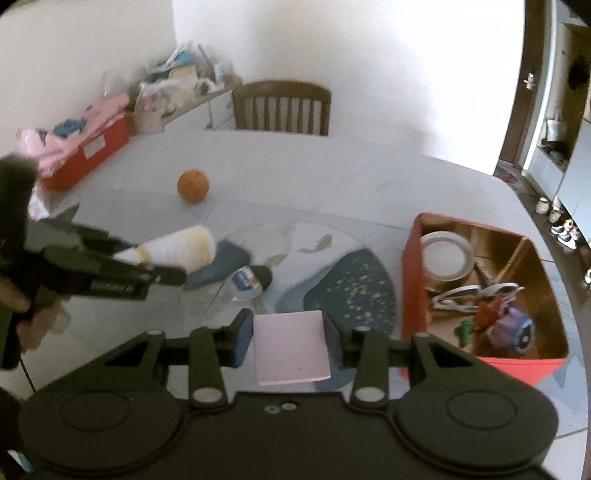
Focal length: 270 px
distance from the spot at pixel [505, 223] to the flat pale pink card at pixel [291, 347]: 0.467 m.
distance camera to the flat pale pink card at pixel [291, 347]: 0.128 m.
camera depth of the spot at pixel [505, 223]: 0.375 m.
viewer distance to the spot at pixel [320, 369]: 0.120 m.
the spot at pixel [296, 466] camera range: 0.037 m.
